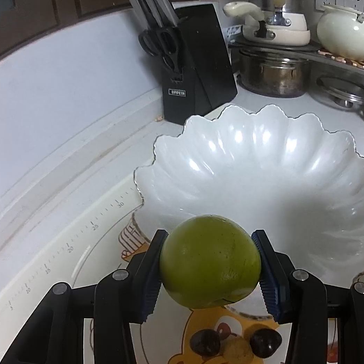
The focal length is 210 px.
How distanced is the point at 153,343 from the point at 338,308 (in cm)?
17.9

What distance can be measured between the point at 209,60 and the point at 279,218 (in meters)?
0.296

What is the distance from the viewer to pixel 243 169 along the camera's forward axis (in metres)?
0.293

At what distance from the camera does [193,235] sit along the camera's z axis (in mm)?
87

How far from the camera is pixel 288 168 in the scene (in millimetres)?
279

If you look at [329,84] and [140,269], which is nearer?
[140,269]

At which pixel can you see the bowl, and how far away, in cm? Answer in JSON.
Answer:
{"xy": [282, 166], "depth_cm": 28.3}

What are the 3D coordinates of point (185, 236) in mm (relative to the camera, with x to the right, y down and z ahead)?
(1, 23, 88)

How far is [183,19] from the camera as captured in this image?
0.877 feet

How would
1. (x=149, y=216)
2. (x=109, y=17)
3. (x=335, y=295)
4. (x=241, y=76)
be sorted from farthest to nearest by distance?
(x=241, y=76), (x=109, y=17), (x=149, y=216), (x=335, y=295)

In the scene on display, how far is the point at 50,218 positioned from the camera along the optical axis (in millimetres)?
303

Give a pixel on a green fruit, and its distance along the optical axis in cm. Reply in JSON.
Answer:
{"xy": [211, 260], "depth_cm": 7.8}

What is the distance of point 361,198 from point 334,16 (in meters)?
0.412

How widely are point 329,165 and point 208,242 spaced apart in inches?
10.03

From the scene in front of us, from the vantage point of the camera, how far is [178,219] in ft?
0.772

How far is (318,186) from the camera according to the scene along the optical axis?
245 mm

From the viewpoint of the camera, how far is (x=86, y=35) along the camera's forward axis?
0.888 feet

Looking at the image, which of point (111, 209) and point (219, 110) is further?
point (219, 110)

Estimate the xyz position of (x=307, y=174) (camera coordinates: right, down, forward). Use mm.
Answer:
(175, -11, 262)
